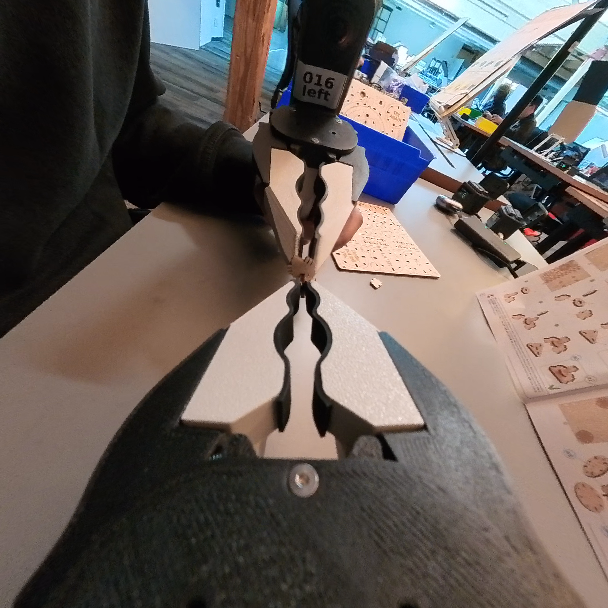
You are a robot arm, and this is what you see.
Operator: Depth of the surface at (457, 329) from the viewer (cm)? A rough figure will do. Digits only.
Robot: 32
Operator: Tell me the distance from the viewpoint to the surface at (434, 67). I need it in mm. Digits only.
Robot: 4539
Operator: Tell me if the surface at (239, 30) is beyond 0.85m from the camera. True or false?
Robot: true
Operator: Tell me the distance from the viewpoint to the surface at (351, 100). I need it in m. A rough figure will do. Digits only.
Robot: 0.55
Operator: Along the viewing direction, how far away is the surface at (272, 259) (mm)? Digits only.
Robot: 290
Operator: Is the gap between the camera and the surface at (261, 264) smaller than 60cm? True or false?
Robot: true
